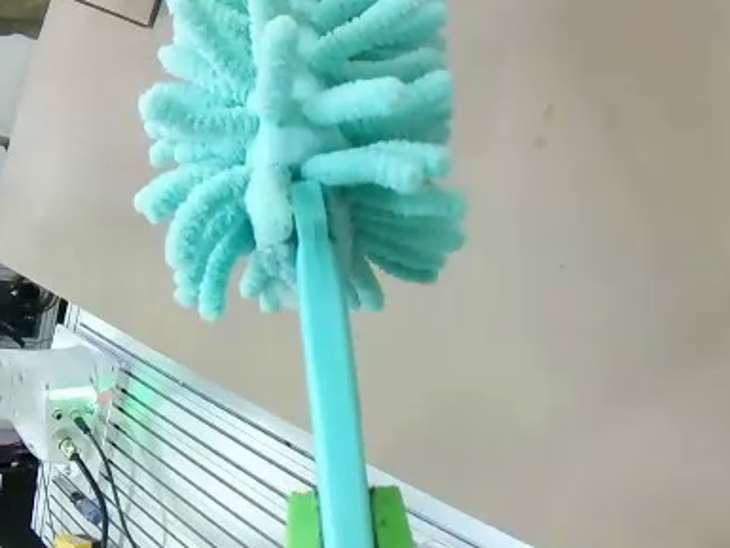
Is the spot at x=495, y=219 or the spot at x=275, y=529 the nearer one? the spot at x=495, y=219
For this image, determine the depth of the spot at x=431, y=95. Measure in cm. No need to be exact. 16 centimeters
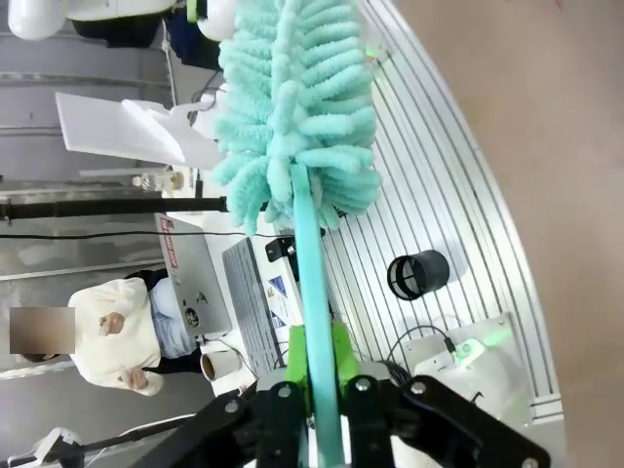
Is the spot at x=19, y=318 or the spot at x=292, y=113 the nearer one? the spot at x=292, y=113
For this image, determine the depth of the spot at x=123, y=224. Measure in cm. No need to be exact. 256 centimeters
